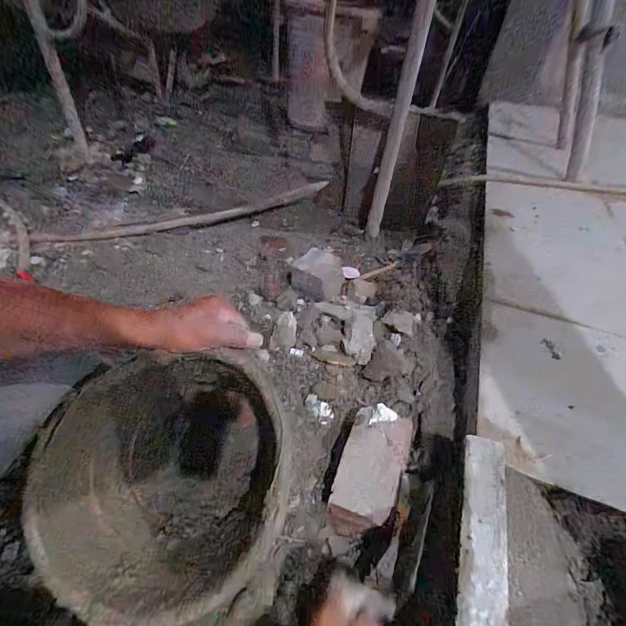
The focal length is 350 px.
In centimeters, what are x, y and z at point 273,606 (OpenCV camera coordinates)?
(-5.1, 37.5, 44.8)

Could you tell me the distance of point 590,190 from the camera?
4.274ft

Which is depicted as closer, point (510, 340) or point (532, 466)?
point (532, 466)

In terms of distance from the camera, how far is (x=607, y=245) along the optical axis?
1067 millimetres

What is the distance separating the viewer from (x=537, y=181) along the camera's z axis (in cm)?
135.2

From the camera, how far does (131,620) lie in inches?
13.65

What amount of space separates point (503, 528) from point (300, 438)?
0.33 m

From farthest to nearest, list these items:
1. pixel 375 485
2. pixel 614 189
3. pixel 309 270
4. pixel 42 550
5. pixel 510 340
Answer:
pixel 614 189 → pixel 309 270 → pixel 510 340 → pixel 375 485 → pixel 42 550

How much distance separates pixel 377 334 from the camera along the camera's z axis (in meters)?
0.83

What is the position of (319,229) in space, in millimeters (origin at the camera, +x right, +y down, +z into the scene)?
(25, -299, 1259)

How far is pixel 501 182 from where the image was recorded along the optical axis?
1.30m

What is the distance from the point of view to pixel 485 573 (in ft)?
1.24

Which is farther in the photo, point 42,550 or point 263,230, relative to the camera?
point 263,230

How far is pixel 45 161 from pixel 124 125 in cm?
57.6

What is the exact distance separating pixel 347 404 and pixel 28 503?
506 millimetres

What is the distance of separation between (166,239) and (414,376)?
865 mm

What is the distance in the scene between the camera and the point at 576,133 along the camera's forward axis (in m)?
1.56

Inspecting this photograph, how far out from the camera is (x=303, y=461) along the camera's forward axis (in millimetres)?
599

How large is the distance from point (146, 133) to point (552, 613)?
193.9 cm

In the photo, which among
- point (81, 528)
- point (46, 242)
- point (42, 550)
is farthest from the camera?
point (46, 242)

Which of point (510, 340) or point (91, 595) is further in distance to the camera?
point (510, 340)

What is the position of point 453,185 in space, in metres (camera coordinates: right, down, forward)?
(0.555, -0.503, 1.383)

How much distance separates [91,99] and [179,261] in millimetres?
1409
